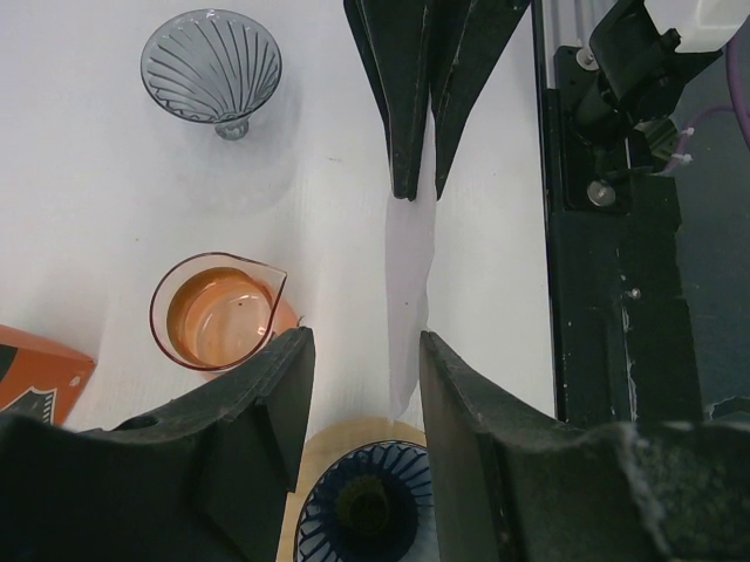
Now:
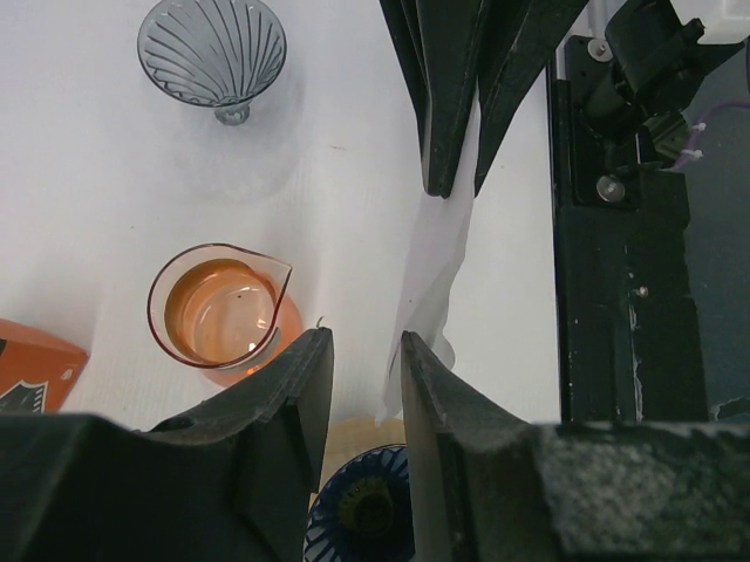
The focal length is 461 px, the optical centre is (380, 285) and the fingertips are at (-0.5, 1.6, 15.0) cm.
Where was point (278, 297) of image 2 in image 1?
[274, 303]
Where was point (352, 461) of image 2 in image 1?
[343, 458]
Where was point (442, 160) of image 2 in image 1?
[403, 165]
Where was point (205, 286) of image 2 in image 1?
[206, 294]
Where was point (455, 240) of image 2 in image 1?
[425, 241]
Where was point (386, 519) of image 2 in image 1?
[381, 516]
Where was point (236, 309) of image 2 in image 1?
[237, 316]
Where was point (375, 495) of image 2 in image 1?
[371, 493]
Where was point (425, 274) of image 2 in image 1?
[401, 273]
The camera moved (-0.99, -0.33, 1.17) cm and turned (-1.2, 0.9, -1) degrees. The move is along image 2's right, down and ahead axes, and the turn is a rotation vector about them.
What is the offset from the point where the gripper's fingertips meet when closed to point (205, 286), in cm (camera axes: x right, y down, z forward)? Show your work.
Match in image 1: (206, 294)
Lens distortion: small
With the camera's turn undone = (206, 294) rotated by (1.2, -0.9, 1) degrees = (198, 281)
Disparity in x = 198 − 205 = -7 px, too small to triangulate
Estimated depth ≈ 30.9 cm
Right of the camera = (x − centre x) × depth / focal length = (205 − 380) × 30.9 / 461 = -11.7 cm
Down from the camera = (y − centre y) × depth / focal length = (286 − 285) × 30.9 / 461 = 0.1 cm
Offset = (right, down, depth) − fingertips = (-11.7, 0.1, 30.9) − (-0.5, 1.6, 15.0) = (-11.2, -1.5, 15.9) cm
Would the fingertips close on that exact spot? no
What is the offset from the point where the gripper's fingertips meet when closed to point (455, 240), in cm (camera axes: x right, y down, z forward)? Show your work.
Match in image 1: (425, 241)
Lens distortion: small
With the camera's turn undone = (425, 241) rotated by (1.2, -0.9, 1) degrees = (419, 232)
Disparity in x = 419 − 455 = -36 px
Pixels from centre = 419 − 380 = 39 px
Depth = (focal length × move right − pixels from centre × move ahead) / disparity = (461 × (-0.99) − 39 × 1.17) / (-36) = (-456.39 − 45.63) / (-36) = -502.02 / (-36) = 13.9 cm
Right of the camera = (x − centre x) × depth / focal length = (455 − 380) × 13.9 / 461 = 2.3 cm
Down from the camera = (y − centre y) × depth / focal length = (240 − 285) × 13.9 / 461 = -1.4 cm
Offset = (right, down, depth) − fingertips = (2.3, -1.4, 13.9) − (-0.5, 1.6, 15.0) = (2.8, -3.0, -1.1) cm
Would the fingertips close on that exact spot? no
